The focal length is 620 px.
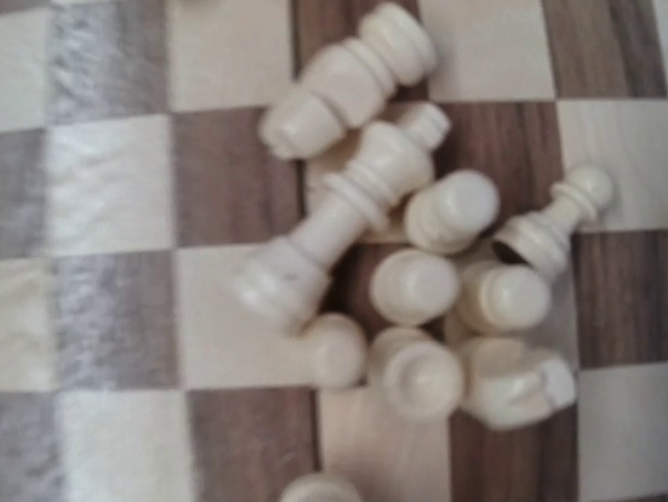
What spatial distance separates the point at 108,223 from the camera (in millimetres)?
133

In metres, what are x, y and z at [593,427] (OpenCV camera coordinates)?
(0.058, 0.039, 0.130)

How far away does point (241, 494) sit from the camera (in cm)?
12.9

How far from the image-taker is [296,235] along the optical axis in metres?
0.119

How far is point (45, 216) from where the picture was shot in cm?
13.3

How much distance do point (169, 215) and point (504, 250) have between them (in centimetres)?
7.2

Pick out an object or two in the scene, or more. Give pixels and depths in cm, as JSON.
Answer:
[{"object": "board", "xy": [113, 195], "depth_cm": 13.3}]

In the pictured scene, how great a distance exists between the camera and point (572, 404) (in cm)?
13.1

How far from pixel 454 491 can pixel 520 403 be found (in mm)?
45

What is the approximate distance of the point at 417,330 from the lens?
12.8cm

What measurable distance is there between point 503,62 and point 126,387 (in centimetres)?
11.2

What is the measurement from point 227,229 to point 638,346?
0.314 ft

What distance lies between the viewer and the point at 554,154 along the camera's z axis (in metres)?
0.134

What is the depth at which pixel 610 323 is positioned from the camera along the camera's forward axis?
0.433 feet

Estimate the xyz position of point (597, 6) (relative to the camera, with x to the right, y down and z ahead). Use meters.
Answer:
(0.064, -0.058, 0.137)
